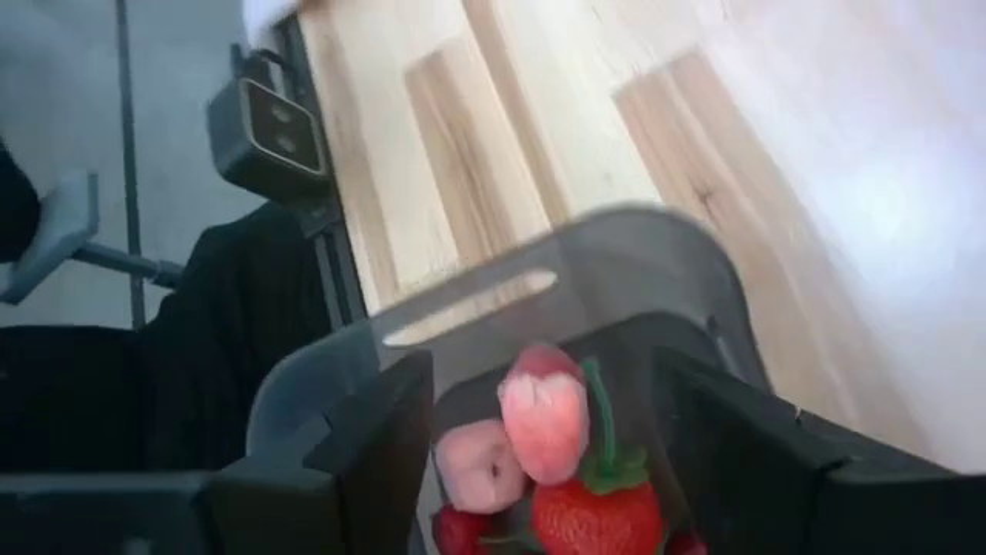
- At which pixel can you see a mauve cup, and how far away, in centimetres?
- not in frame
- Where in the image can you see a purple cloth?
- no purple cloth in this image
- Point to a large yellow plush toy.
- no large yellow plush toy in view
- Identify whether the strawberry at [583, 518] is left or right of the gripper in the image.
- right
